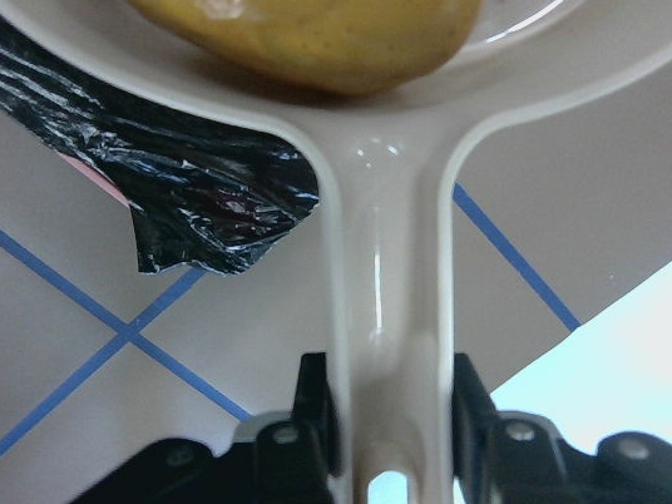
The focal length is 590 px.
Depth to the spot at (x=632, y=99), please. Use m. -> 0.381 meters
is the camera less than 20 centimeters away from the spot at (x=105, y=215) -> no
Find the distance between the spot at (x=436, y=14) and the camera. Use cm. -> 14.0 centimeters
